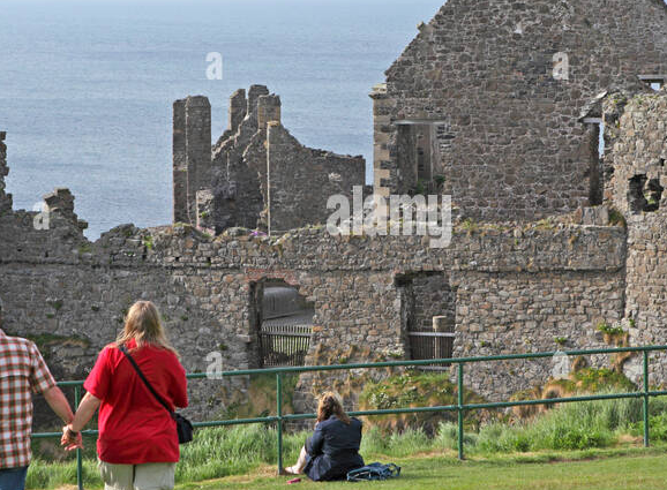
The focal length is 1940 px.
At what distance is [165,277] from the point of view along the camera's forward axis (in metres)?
32.9

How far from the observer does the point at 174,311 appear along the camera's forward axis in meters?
32.9

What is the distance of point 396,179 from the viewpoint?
3625 cm

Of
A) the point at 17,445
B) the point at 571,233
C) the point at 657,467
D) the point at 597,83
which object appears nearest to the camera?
the point at 17,445

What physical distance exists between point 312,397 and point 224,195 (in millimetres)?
13496

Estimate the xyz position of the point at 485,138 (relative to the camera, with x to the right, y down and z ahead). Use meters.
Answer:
(2.83, -1.98, 36.18)

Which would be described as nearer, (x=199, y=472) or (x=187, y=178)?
(x=199, y=472)

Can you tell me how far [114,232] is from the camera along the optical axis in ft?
108

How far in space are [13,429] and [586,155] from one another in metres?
24.3

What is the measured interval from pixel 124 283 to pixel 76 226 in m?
1.35

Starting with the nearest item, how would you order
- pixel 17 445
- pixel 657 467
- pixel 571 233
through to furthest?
1. pixel 17 445
2. pixel 657 467
3. pixel 571 233

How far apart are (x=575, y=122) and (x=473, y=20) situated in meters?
2.69

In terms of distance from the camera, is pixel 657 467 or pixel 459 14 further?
pixel 459 14

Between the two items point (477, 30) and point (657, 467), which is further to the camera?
point (477, 30)

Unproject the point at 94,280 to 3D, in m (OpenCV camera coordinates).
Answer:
(-4.06, 0.61, 33.12)

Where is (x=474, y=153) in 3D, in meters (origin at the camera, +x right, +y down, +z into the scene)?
(2.64, -1.70, 36.22)

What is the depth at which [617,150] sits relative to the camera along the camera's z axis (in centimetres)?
2936

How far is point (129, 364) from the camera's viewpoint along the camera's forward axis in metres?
13.3

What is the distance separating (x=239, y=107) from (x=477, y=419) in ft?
78.4

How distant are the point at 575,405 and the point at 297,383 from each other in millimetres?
8091

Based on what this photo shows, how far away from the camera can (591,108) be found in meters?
35.9

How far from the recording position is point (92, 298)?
1304 inches

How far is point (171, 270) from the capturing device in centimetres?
3290
